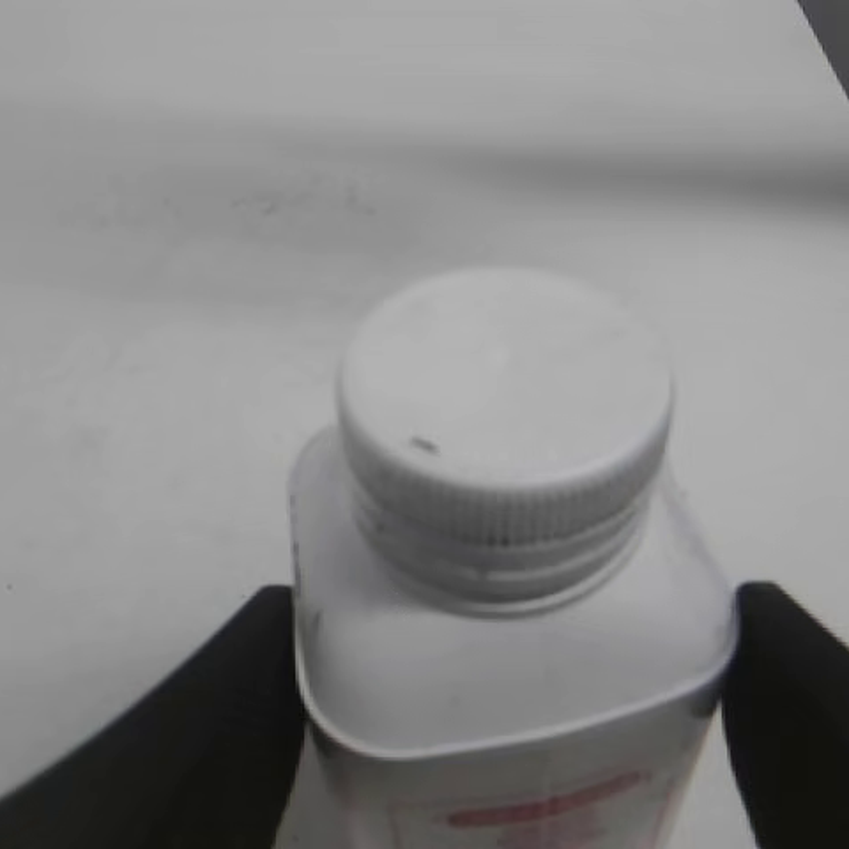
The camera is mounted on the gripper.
| planar TCP move to the white ribbed cap at 504,427 | Left by 0 cm and up by 4 cm |
| finger-to-bottle at 508,706 gap | 2 cm |
